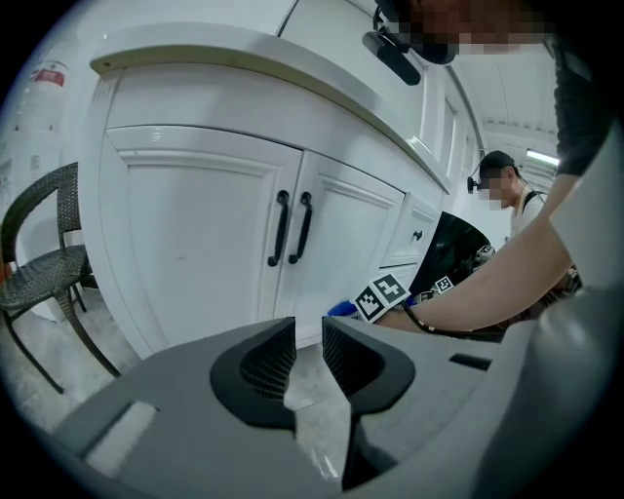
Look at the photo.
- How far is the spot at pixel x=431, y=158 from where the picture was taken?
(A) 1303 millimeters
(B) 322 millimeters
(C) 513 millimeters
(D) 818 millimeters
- (B)
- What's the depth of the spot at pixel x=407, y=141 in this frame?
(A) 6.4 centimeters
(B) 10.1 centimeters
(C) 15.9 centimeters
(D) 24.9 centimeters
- (D)
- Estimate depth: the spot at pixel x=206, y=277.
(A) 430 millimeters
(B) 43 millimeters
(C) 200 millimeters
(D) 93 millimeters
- (C)
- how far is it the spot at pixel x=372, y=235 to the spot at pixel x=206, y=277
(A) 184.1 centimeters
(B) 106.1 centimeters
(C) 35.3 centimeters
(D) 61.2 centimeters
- (C)
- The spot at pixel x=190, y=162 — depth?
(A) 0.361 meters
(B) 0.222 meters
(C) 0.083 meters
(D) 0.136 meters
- (D)
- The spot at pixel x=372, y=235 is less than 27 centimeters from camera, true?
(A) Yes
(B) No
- (B)
